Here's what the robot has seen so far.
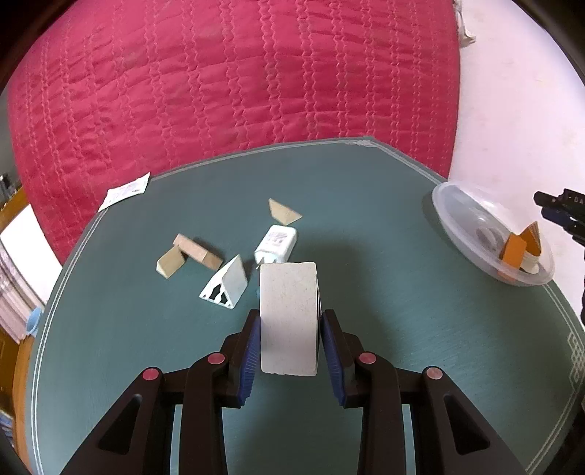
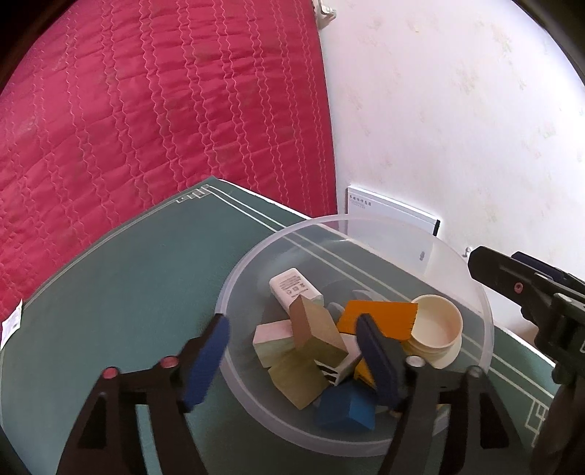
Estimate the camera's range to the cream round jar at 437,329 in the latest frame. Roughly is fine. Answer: about 14 centimeters
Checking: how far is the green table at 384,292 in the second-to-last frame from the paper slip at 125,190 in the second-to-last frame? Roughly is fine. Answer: about 59 centimeters
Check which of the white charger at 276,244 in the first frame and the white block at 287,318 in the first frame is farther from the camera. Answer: the white charger
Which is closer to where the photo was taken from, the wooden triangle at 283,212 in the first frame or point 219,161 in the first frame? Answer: the wooden triangle at 283,212 in the first frame
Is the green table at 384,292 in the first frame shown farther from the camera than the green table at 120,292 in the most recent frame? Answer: no
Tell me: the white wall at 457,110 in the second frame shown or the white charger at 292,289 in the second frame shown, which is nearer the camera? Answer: the white charger
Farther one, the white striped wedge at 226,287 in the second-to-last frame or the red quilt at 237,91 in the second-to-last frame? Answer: the red quilt
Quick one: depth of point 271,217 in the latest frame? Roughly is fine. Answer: about 33 centimeters
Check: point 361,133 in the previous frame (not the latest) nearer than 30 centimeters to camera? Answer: no
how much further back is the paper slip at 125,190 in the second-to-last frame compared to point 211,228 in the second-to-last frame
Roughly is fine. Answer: about 14 centimeters
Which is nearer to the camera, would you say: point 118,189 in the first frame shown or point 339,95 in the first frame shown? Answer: point 118,189 in the first frame shown
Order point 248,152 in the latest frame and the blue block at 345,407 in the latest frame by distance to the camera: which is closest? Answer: the blue block at 345,407 in the latest frame
